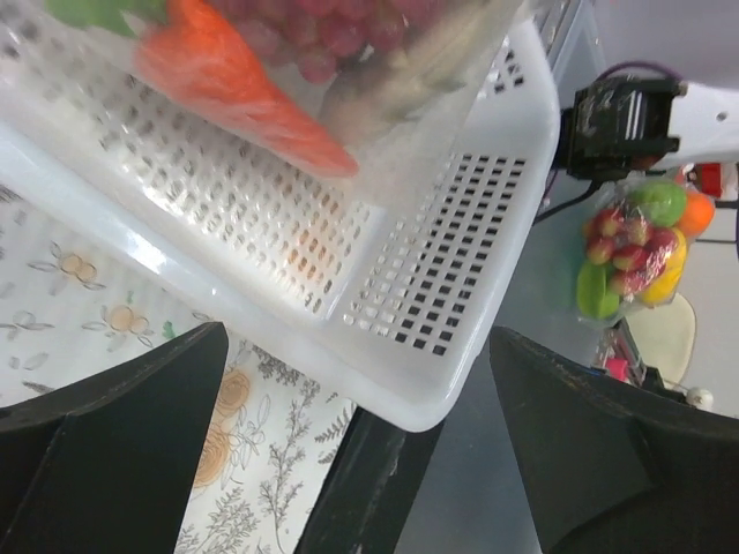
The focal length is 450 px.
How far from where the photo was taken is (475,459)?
0.516 m

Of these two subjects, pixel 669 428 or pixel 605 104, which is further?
pixel 605 104

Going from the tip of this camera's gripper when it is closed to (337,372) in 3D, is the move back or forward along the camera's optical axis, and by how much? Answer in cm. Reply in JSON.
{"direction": "forward", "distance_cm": 5.2}

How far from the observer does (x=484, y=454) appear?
530mm

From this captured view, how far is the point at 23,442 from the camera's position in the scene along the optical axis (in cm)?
6.1

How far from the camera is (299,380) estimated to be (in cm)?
32.1

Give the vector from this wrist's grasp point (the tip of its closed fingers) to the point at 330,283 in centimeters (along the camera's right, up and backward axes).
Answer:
(-2.0, 1.7, -18.3)

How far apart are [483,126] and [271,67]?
0.203m

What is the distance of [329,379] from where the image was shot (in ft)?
0.654

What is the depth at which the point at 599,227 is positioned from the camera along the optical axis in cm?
61.9

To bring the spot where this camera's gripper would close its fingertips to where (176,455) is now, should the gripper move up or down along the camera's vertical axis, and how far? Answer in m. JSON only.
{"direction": "down", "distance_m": 0.025}

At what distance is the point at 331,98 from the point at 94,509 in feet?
0.675

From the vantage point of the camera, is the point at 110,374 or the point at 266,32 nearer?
the point at 110,374

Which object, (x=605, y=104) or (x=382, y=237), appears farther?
(x=605, y=104)

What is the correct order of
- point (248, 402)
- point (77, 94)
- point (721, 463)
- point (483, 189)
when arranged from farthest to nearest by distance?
point (483, 189) → point (248, 402) → point (77, 94) → point (721, 463)

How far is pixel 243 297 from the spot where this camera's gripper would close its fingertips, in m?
0.049

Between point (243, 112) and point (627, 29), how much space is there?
659mm

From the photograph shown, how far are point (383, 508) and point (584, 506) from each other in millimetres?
356

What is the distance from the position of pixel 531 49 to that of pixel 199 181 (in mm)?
237

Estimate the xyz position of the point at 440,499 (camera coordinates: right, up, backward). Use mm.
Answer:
(84, -228, -471)

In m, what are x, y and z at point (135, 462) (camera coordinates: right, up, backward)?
(-0.046, -0.037, -0.092)

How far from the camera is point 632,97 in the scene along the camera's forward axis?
38.1cm

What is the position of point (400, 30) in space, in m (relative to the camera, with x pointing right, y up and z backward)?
(0.018, 0.111, -0.199)

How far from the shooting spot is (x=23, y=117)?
0.643ft

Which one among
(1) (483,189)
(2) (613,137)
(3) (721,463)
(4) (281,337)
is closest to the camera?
(3) (721,463)

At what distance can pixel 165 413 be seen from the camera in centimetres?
10.5

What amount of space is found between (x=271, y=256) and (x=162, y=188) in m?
0.080
